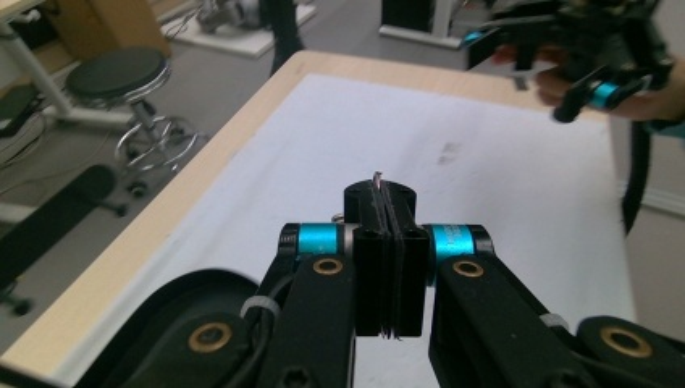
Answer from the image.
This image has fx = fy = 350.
Which is closer to where the photo was taken from, the point at (364, 235) or the point at (71, 325)? Answer in JSON.
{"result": "point at (364, 235)"}
